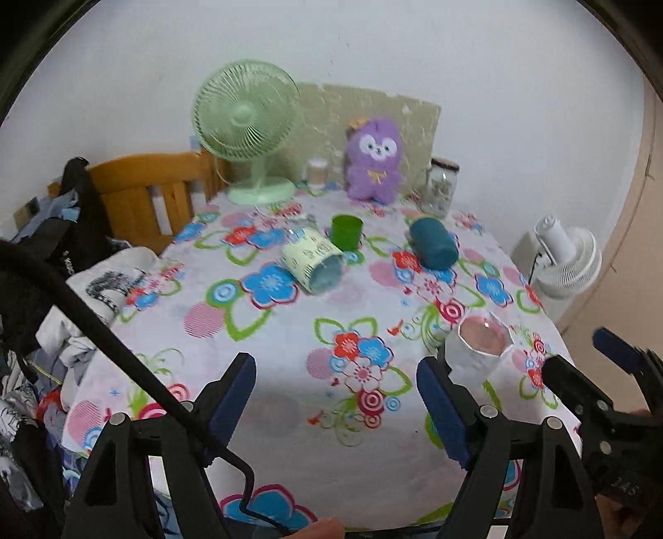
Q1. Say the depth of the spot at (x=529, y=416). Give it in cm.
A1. It's 20.2 cm away.

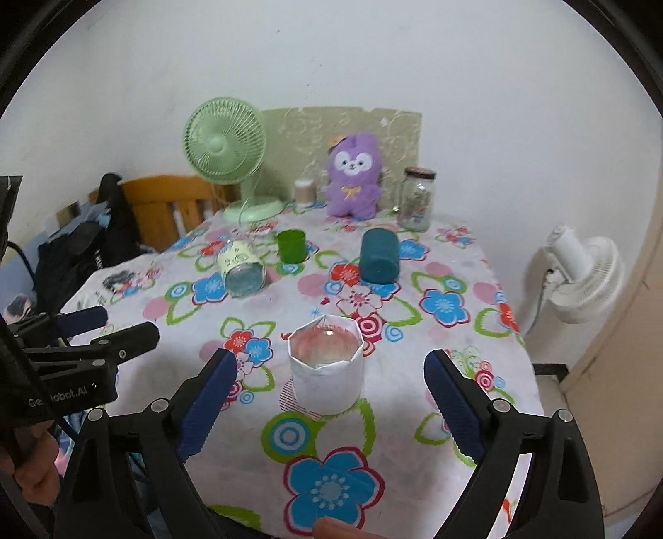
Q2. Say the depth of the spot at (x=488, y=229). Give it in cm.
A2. It's 64.6 cm away.

